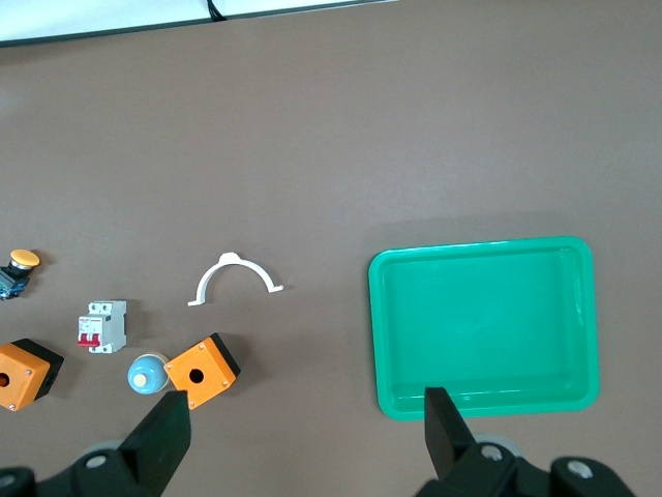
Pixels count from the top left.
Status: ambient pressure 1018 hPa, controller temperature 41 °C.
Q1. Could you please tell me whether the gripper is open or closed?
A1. The gripper is open.

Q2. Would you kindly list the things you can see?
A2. Tray, two orange and black blocks, circuit breaker, white curved piece, round blue item, yellow-topped part, gripper fingers.

Q3. At what distance from the camera does pixel [357, 30] appear in meters? Answer in a sentence.
A3. Judging by eye, pixel [357, 30] is 0.61 m from the camera.

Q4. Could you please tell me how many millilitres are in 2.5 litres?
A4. There are 2500 millilitres in 2.5 litres.

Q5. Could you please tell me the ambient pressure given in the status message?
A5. The ambient pressure is 1018 hPa.

Q6. Are the camera and the green tray located at [377, 331] more than 1 m apart? (Y/N)
A6. N

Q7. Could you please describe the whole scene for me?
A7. The photo looks down on a plain grey-brown surface with an empty green tray on the right and several small parts on the left. The parts include two orange and black blocks, a light grey device with red switches, a white curved piece, a round blue item and a yellow-topped part. Two black gripper fingers reach in from the bottom edge.

Q8. i need the depth for pixel [147, 265]
Report lengths in meters. Answer in a sentence.
A8. The picture puts pixel [147, 265] at a depth of 0.65 m.

